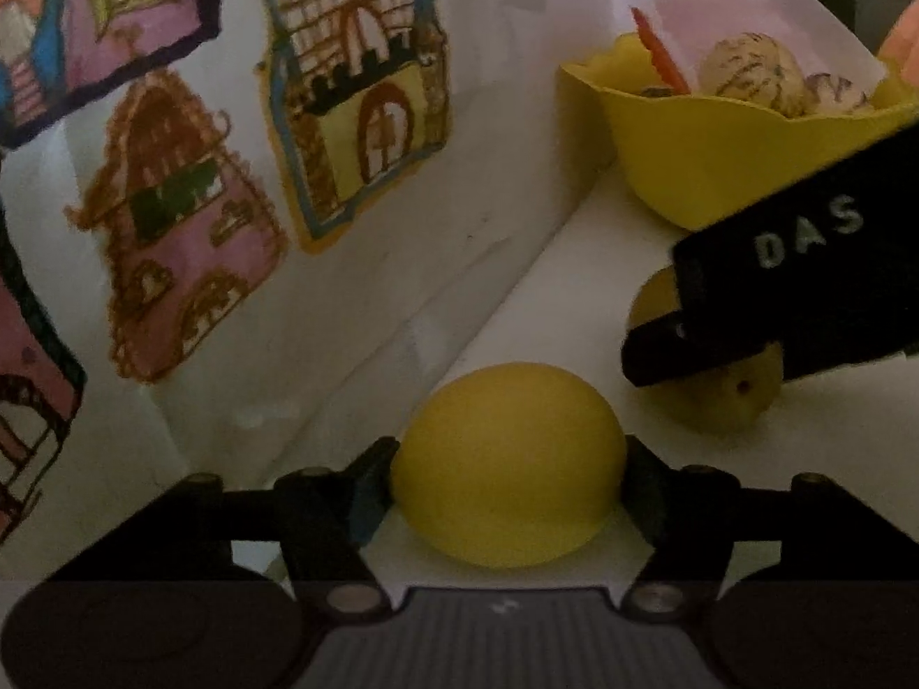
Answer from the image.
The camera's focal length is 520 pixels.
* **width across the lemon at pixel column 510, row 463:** 55 mm
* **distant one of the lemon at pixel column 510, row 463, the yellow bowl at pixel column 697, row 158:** the yellow bowl
